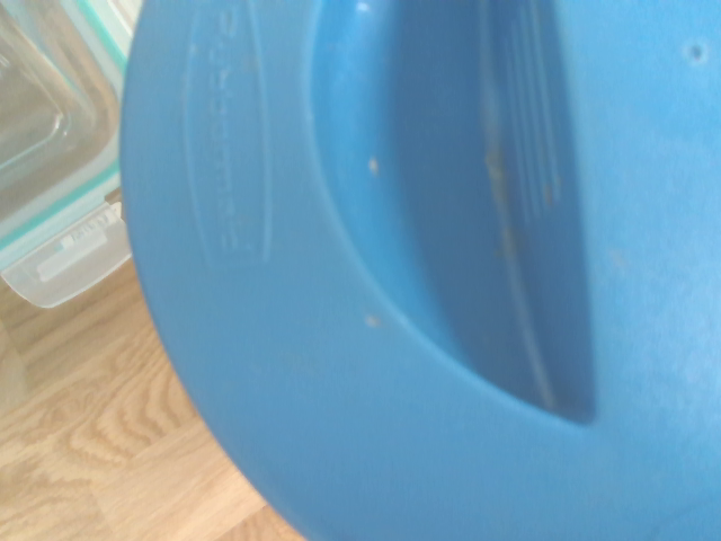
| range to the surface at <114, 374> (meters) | 0.32 |
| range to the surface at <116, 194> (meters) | 0.27 |
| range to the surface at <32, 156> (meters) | 0.27 |
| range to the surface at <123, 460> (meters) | 0.31 |
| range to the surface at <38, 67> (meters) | 0.29 |
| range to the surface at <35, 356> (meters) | 0.32 |
